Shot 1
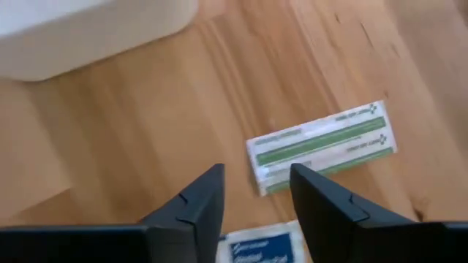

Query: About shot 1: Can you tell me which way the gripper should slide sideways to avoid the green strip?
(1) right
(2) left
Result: 2
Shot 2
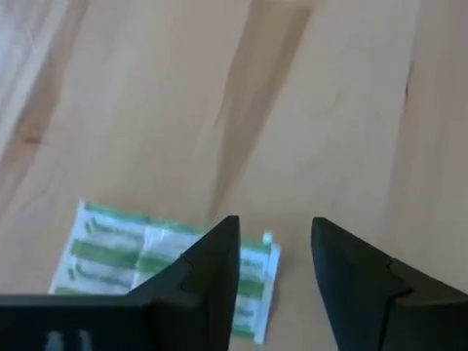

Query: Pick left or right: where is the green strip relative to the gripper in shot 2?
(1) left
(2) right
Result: 1
